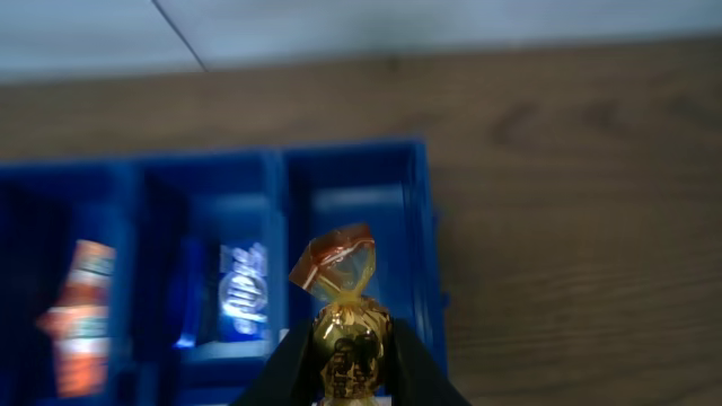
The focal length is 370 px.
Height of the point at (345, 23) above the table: 0.059 m
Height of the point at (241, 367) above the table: 0.016 m
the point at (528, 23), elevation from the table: 0.047 m
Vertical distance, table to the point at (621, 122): 0.000 m
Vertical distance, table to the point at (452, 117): 0.000 m
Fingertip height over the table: 0.205 m
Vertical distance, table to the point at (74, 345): 0.046 m
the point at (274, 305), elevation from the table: 0.082 m
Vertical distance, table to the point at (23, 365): 0.043 m
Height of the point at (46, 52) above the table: 0.048 m
